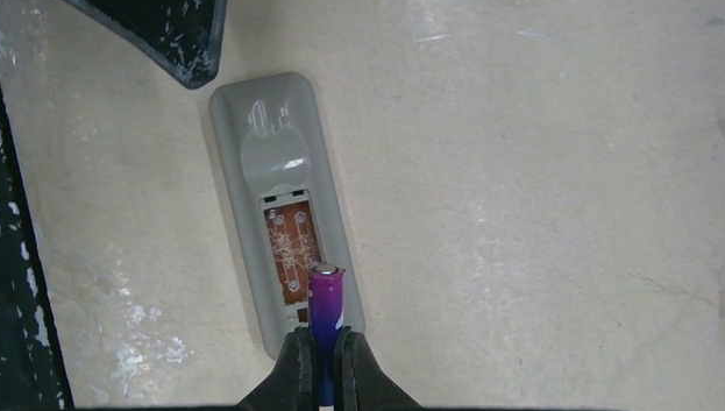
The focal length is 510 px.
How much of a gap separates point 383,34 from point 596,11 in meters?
0.116

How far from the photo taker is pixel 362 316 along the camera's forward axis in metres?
0.253

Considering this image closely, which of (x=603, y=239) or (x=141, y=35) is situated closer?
(x=141, y=35)

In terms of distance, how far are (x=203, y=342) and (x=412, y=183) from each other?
131mm

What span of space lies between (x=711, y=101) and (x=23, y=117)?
35.6 centimetres

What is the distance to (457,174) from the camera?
264 mm

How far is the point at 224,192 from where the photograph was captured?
244mm

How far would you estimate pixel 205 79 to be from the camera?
17.2 centimetres

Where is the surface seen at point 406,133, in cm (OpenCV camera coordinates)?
(2.2, -3.6, 25.9)

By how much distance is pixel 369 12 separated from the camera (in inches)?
10.13

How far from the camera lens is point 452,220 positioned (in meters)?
0.263

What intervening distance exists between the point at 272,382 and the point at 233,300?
159 mm

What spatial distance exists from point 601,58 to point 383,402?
256 mm

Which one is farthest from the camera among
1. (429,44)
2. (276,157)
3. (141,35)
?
(429,44)

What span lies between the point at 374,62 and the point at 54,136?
15.8 centimetres

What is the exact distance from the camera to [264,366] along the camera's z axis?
24.5 cm

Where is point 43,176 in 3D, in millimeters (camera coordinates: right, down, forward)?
(-151, -14, 231)

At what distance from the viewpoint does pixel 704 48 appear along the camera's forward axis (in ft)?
0.949

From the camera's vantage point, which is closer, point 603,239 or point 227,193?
point 227,193

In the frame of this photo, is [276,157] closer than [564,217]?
Yes

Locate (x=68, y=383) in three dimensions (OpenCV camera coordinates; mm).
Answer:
(-142, 86, 231)

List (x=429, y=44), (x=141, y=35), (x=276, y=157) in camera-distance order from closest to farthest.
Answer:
(x=141, y=35) → (x=276, y=157) → (x=429, y=44)

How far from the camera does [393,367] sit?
0.256 meters
